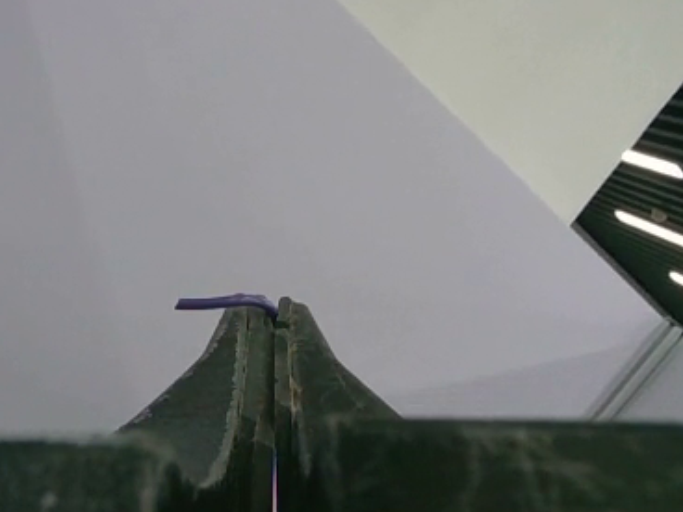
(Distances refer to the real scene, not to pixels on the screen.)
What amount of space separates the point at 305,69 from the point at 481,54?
1.141 ft

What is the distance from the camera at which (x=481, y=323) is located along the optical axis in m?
0.997

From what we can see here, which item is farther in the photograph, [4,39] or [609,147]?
[609,147]

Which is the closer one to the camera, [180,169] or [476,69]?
[180,169]

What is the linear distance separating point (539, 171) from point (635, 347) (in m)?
0.299

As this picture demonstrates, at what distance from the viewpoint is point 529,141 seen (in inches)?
43.90

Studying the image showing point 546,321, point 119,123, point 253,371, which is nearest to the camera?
point 253,371

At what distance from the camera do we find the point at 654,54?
1.152 metres

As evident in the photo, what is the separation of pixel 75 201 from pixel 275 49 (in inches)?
10.47

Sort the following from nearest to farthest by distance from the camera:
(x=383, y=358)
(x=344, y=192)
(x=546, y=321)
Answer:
(x=344, y=192) < (x=383, y=358) < (x=546, y=321)

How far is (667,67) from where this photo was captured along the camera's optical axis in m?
1.171

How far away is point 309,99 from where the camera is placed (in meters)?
0.800

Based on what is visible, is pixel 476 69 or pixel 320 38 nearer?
pixel 320 38

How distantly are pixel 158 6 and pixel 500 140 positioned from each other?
572mm

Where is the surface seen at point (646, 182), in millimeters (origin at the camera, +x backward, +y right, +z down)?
(-3951, 1608, -390)

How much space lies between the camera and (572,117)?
44.54 inches

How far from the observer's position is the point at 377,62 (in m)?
0.813

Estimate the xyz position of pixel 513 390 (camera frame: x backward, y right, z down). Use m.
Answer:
(-1.057, 0.241, 0.190)

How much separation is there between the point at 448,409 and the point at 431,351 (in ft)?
0.327

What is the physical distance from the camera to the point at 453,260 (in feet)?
3.106

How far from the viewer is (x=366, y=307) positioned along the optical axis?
3.032ft

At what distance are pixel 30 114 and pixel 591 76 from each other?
0.814 meters

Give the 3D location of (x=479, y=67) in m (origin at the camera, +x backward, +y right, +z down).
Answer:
(-1.036, 0.194, -0.267)
